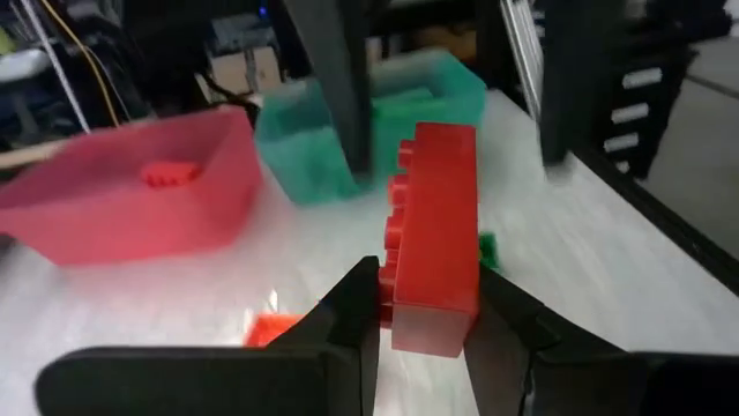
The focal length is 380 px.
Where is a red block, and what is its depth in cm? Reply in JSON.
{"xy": [430, 273], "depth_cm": 8.6}
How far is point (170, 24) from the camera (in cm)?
34.6
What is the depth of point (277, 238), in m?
0.299
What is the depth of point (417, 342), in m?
0.095
